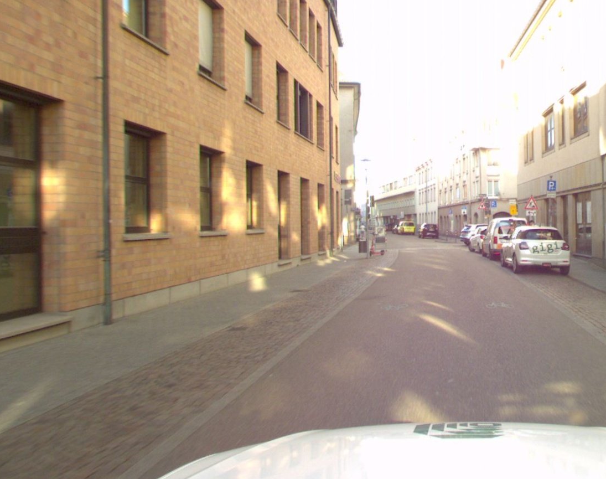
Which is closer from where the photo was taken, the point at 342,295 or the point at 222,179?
the point at 342,295

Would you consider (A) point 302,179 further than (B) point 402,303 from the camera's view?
Yes

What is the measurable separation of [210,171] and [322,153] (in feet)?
38.6

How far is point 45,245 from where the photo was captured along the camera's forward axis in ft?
30.8

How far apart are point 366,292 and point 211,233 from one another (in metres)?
4.04

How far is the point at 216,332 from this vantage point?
8.95 m

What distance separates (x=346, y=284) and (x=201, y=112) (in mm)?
5532

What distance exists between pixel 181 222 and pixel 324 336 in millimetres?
6012

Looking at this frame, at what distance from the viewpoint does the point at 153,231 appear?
40.3 feet

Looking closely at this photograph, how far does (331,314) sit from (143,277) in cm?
375

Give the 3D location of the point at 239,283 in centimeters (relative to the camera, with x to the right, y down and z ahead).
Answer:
(-152, 118, 1589)

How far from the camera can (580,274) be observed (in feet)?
49.8

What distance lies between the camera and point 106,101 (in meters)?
9.87

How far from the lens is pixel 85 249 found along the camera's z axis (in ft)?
31.9

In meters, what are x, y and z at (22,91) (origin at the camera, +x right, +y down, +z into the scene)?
(-3.67, -2.04, 8.68)

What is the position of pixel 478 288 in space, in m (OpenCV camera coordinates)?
(4.11, 1.14, 12.01)

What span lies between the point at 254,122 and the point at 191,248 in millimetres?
5448

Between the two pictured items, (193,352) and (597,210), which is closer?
(193,352)

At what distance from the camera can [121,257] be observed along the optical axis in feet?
35.0

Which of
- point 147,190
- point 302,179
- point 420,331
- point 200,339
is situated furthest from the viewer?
point 302,179

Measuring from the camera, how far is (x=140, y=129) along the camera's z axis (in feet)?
38.3

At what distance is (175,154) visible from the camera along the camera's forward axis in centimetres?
1254

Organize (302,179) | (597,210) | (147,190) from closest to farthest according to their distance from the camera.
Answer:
(147,190)
(597,210)
(302,179)
